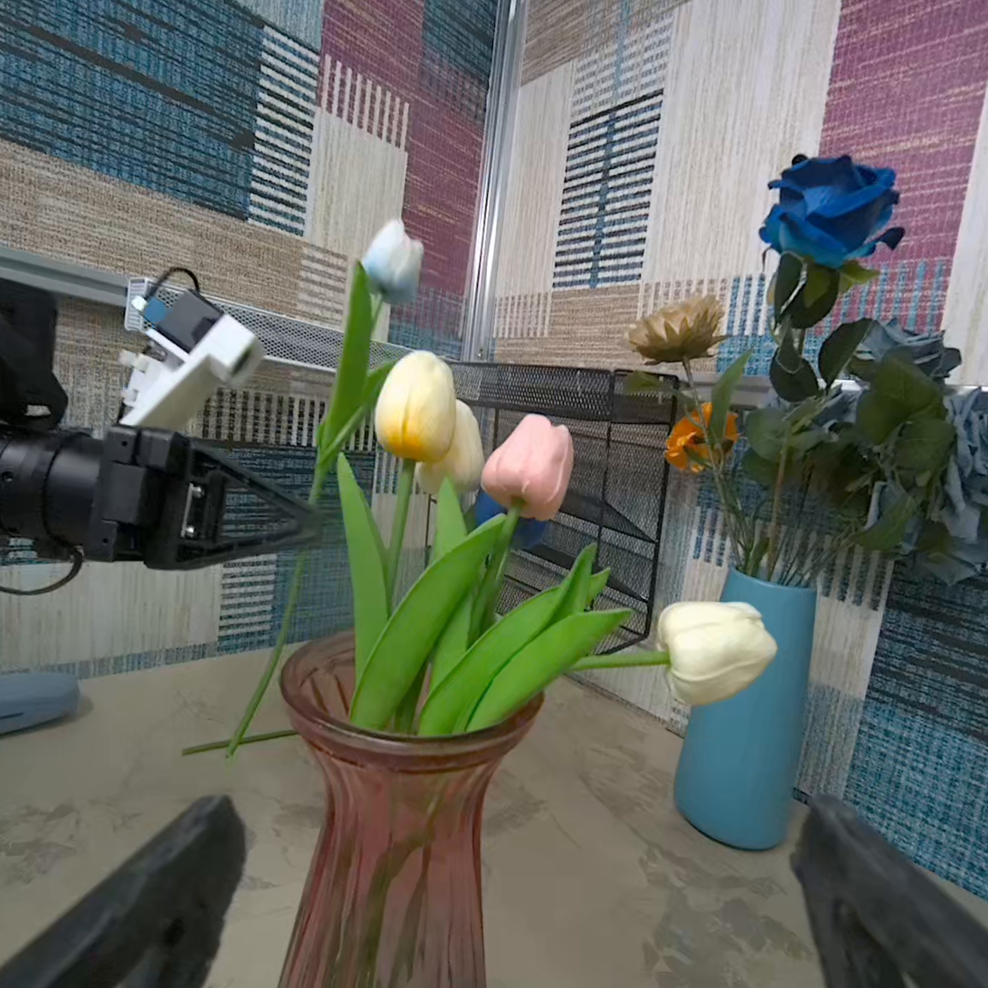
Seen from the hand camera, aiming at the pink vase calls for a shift down.
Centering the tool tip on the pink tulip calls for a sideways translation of 0.8cm right.
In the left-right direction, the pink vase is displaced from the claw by 4.5cm left.
